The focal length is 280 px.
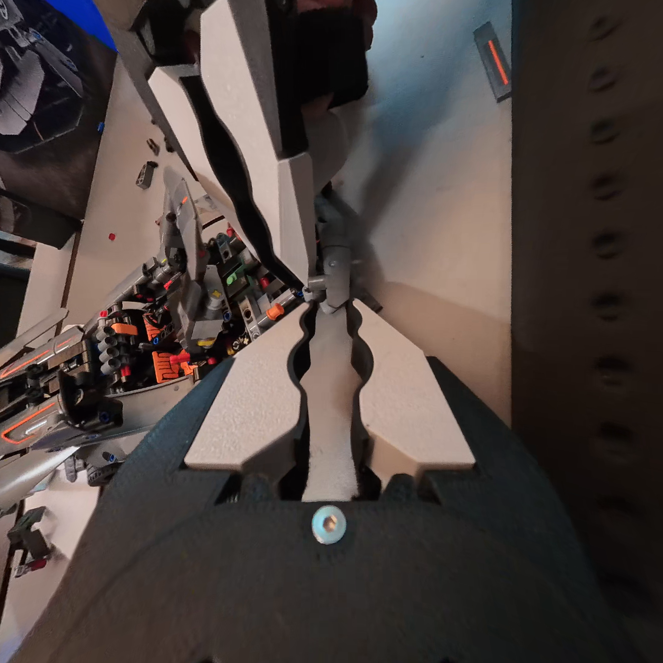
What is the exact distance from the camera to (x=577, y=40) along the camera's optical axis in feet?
0.36

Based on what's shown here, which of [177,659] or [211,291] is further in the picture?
[211,291]

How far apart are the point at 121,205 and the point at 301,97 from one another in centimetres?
34.9

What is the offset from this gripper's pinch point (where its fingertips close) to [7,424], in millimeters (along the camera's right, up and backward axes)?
(-199, -72, -19)

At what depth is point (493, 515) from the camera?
0.177ft

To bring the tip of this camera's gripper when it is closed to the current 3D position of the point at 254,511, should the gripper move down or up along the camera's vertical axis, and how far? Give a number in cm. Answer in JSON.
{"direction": "down", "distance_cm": 4.8}

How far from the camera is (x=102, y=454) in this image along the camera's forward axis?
0.18m

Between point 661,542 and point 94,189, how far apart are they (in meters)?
0.58

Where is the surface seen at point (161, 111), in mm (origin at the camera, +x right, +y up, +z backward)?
(-75, 97, -123)

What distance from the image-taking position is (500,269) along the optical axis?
0.429ft

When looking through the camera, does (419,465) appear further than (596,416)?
No

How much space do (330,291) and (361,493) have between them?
0.347ft

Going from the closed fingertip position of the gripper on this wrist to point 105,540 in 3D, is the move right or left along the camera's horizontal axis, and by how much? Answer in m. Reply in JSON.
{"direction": "left", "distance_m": 0.041}

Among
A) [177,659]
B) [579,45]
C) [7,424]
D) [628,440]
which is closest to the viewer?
[177,659]

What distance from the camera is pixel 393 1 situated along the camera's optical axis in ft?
0.61

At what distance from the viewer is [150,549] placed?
0.05 m

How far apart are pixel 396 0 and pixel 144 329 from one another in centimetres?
28.6

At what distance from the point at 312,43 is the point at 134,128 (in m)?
0.39

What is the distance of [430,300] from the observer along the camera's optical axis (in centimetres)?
14.4

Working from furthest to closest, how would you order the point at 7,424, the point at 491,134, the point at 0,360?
1. the point at 0,360
2. the point at 7,424
3. the point at 491,134

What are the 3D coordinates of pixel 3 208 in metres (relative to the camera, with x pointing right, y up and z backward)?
(-0.396, 0.149, -0.336)

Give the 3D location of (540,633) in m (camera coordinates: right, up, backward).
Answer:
(0.029, -0.041, -0.038)

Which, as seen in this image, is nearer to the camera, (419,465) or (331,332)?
(419,465)

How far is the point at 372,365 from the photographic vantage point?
91 millimetres

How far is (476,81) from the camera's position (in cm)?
15.0

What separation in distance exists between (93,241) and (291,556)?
462 millimetres

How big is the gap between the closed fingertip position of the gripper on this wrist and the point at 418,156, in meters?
0.10
